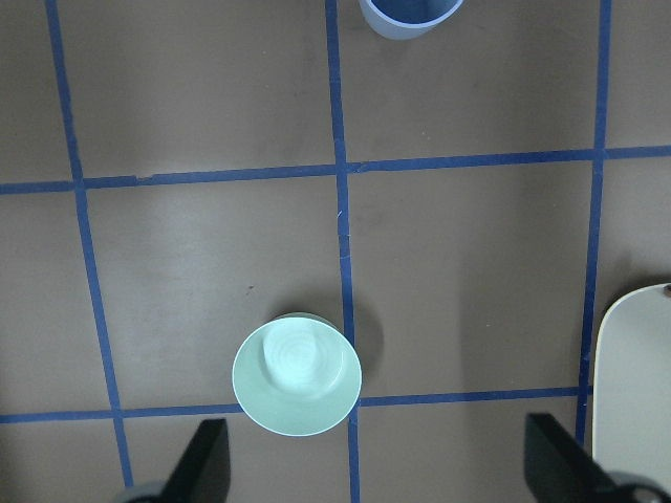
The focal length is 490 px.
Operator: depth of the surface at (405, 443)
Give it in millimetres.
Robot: 508 millimetres or so.
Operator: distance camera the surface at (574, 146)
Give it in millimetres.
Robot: Around 440 millimetres.
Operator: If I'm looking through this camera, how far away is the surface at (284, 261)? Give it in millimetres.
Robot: Approximately 465 millimetres.
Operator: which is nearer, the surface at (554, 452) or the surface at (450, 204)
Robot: The surface at (554, 452) is nearer.
